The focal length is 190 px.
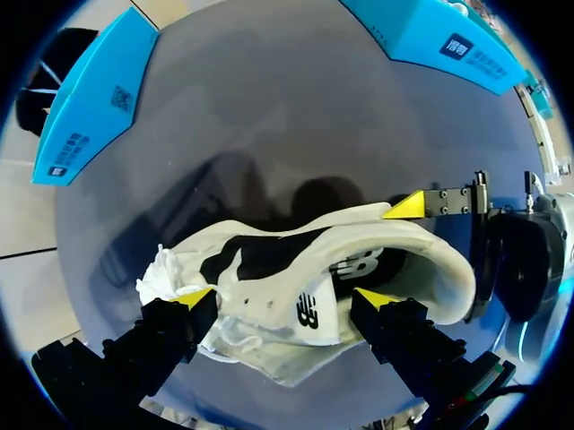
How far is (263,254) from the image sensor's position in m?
0.117

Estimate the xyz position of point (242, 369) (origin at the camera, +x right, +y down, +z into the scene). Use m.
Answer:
(-0.059, 0.209, 0.198)

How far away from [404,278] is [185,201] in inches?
9.19

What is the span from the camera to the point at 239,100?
188 millimetres

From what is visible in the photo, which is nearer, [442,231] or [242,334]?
[242,334]

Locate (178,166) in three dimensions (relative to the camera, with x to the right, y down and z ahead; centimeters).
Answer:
(-12.8, -6.4, 19.7)

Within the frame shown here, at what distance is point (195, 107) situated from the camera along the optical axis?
19.3 cm

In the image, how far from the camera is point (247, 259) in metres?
0.119

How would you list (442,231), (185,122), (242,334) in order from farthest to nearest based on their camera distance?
1. (185,122)
2. (442,231)
3. (242,334)

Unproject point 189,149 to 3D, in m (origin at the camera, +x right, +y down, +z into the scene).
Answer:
(-0.114, -0.084, 0.195)

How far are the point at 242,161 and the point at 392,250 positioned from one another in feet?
0.547

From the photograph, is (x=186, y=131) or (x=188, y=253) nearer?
(x=188, y=253)

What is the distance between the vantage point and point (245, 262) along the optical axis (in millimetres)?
118

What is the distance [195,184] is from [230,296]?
14.4cm

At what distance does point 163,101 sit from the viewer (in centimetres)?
19.8

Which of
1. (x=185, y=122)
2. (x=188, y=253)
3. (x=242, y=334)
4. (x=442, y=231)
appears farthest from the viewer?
(x=185, y=122)

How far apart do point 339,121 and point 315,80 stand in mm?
64

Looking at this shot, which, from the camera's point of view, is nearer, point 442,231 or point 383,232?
point 383,232

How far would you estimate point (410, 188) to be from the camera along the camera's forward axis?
0.172m

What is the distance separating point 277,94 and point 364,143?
112 millimetres

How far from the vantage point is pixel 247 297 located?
0.094 metres

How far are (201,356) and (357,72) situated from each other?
0.444m

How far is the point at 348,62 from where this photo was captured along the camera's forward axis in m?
0.173
